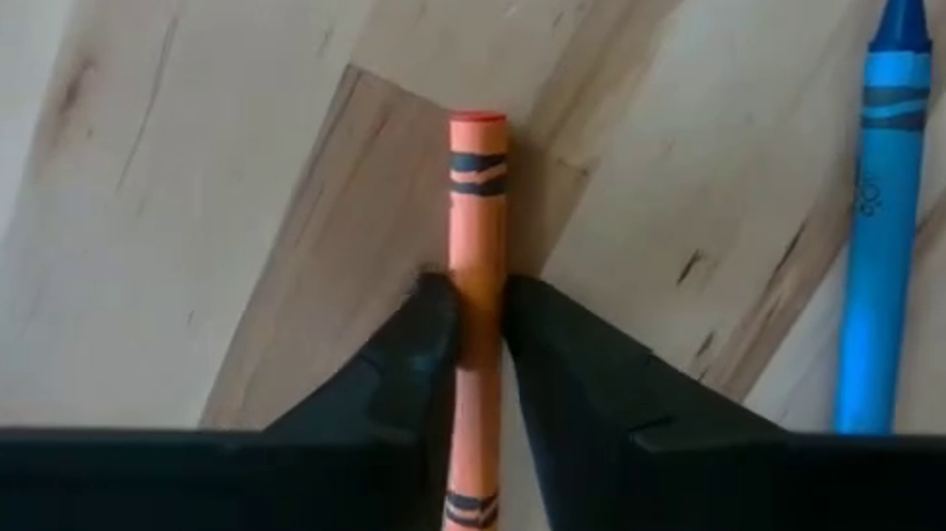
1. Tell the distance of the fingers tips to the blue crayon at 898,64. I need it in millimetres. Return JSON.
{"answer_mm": 67}
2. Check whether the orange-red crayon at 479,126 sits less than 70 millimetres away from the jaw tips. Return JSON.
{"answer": true}
